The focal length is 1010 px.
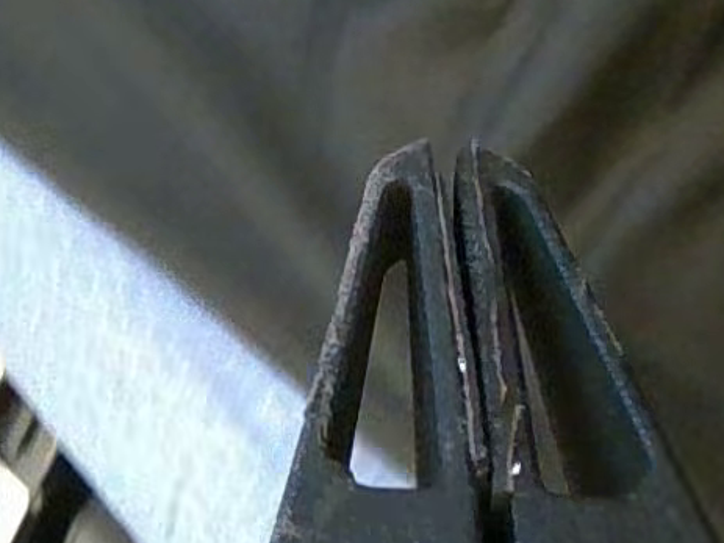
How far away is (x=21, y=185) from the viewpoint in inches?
9.46

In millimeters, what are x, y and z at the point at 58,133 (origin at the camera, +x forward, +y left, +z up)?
(225, 69, 31)

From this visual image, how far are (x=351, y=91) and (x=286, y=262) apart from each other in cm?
3.5

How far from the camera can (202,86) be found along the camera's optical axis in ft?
0.649

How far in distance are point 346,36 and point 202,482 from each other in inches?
4.12

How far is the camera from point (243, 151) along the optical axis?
194 mm

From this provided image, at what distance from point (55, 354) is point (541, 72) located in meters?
0.155

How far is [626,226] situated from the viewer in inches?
5.95

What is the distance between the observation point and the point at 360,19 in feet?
0.577

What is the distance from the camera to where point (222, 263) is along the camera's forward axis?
0.201 meters

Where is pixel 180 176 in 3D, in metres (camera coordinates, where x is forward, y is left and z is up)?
(0.204, 0.037, 0.019)

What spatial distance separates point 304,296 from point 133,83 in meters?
0.060

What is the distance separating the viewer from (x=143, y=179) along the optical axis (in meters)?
0.210

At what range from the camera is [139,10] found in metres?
0.205

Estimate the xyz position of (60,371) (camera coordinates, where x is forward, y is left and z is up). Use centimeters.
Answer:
(25.2, 7.5, -2.5)

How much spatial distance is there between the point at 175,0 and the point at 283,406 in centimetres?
8.4

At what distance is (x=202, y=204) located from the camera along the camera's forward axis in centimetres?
20.2

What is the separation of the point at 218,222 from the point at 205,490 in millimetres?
63
